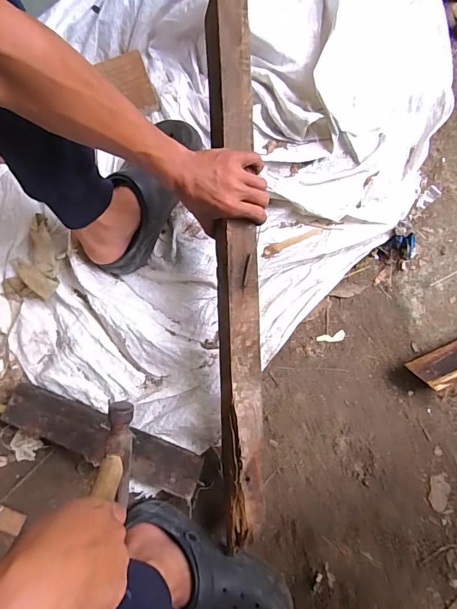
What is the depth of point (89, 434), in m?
0.60
